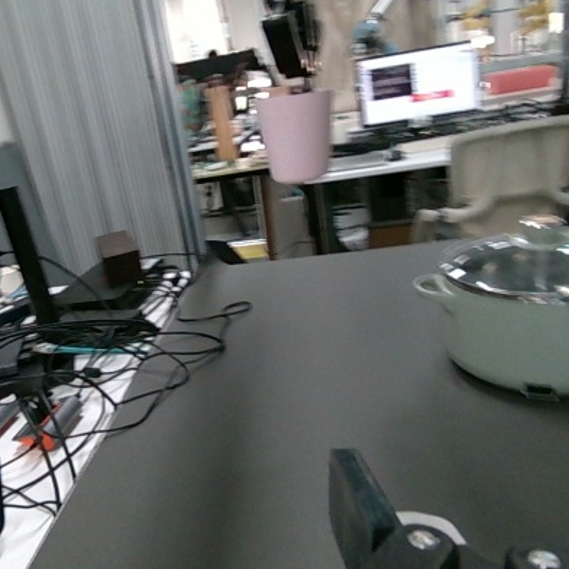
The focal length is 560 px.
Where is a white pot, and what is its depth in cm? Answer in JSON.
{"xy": [550, 307], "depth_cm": 61.2}
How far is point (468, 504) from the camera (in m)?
0.539
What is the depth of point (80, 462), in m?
0.723
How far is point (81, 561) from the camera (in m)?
0.564
